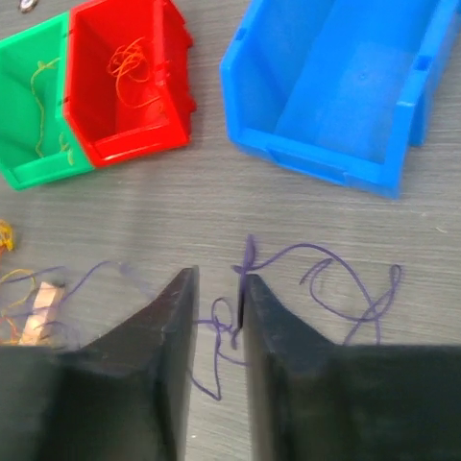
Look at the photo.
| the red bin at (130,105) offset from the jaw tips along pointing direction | 35.5cm |
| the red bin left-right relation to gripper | left |
